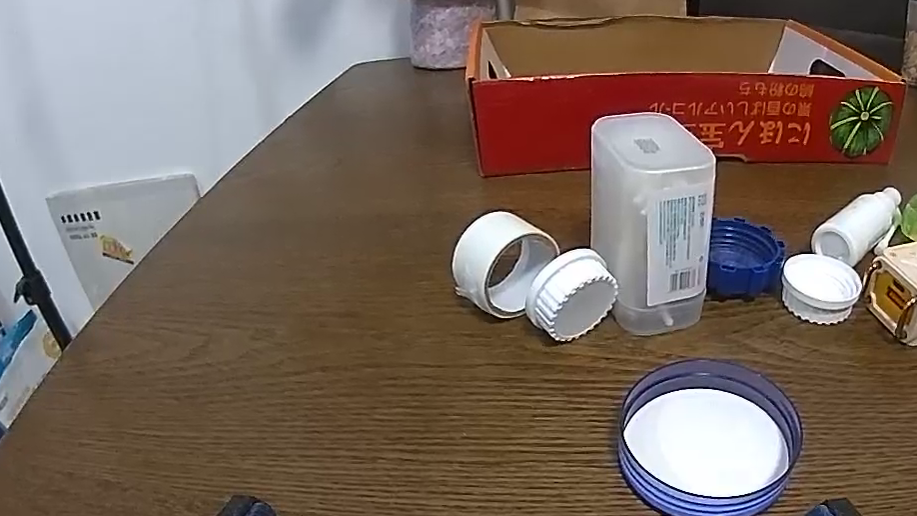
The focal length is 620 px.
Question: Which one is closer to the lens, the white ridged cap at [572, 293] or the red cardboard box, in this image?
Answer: white ridged cap

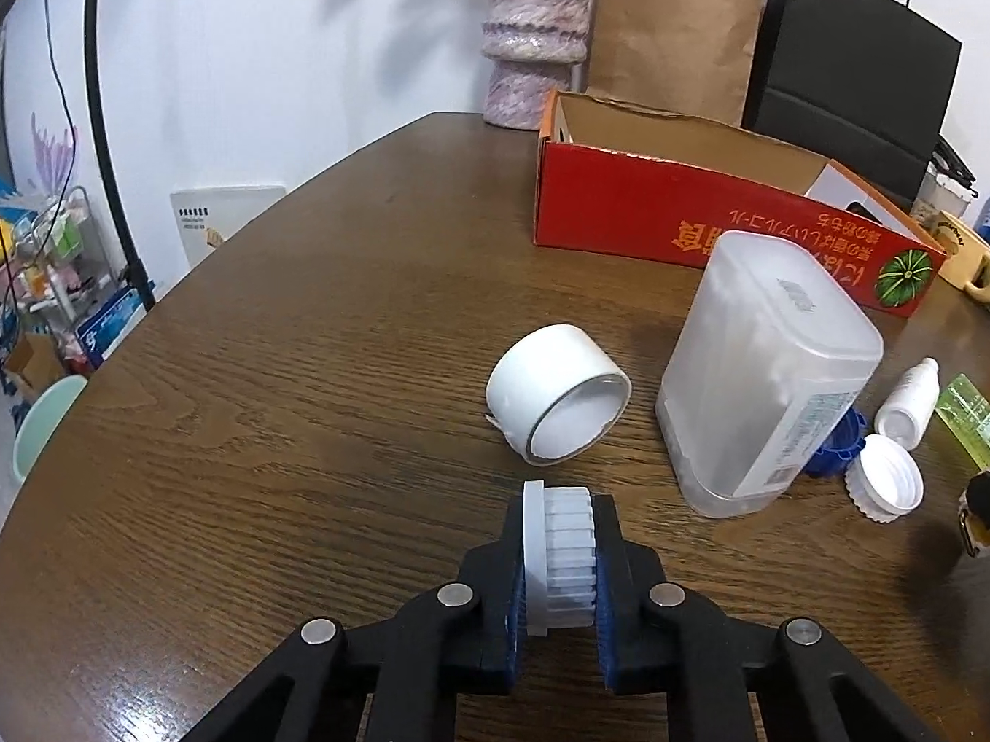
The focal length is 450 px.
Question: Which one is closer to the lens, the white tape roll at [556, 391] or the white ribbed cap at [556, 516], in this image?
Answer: white ribbed cap

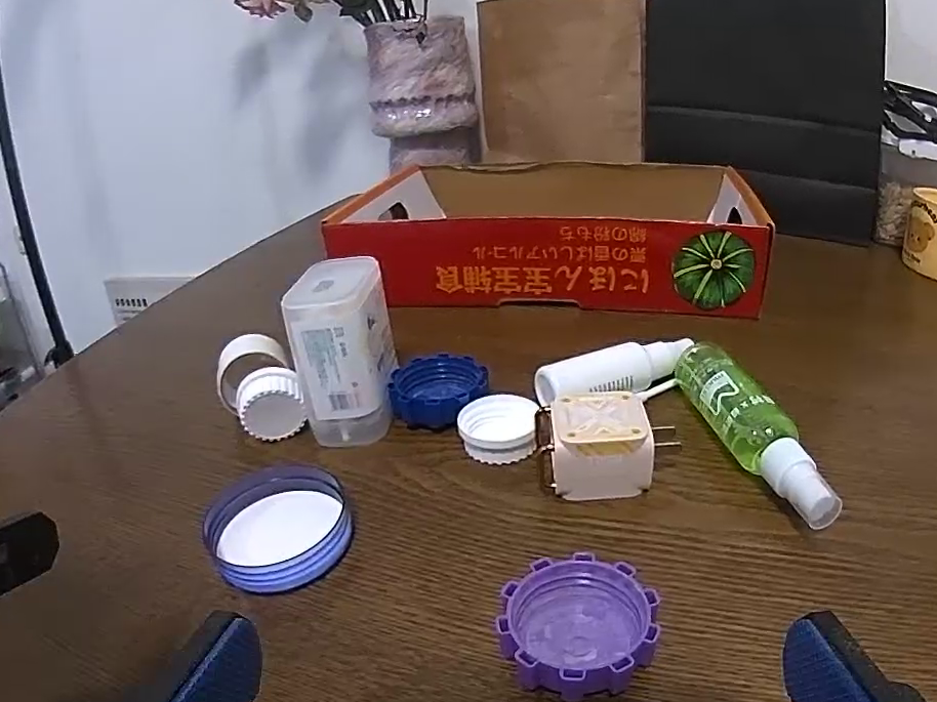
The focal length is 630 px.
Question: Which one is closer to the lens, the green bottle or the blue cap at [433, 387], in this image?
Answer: green bottle

